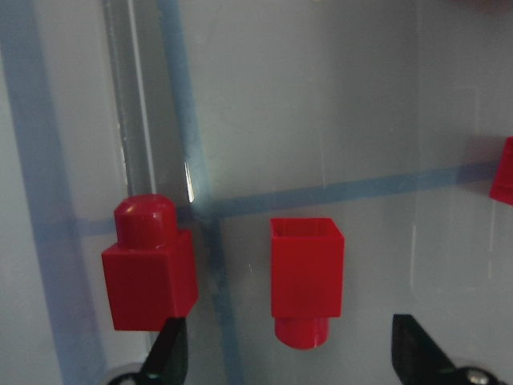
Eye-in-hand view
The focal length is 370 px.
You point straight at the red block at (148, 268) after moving 60 mm left and 26 mm up.
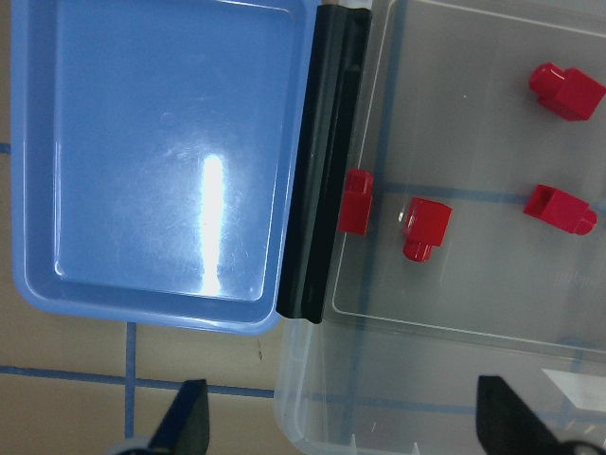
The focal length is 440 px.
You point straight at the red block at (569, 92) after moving 217 mm right and 152 mm up.
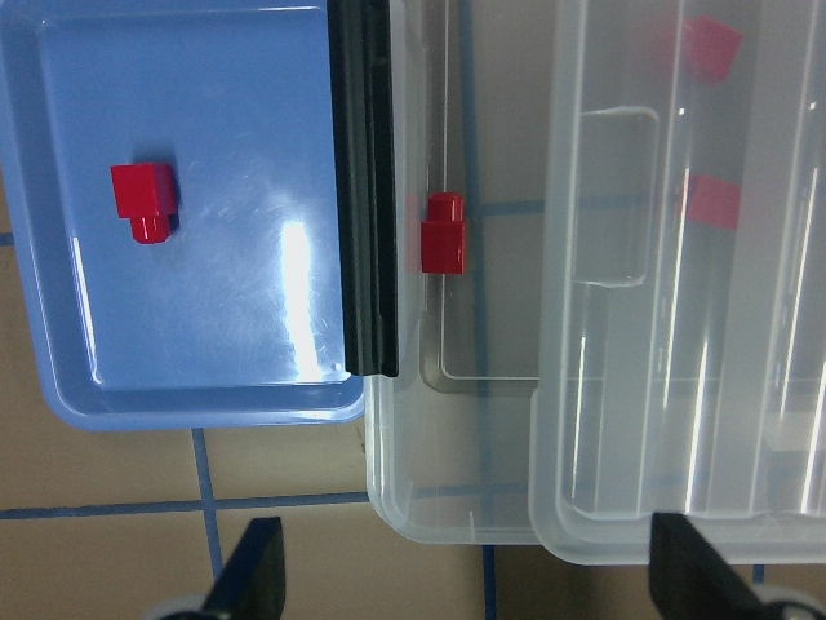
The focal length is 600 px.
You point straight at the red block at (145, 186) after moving 208 mm left and 119 mm up.
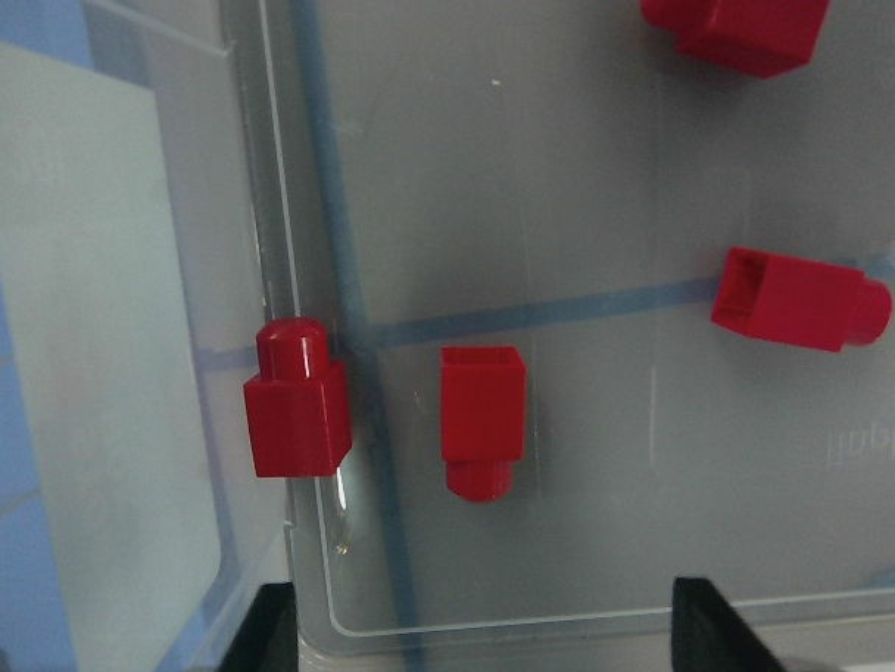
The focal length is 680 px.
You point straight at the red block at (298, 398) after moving 60 mm left and 32 mm up.
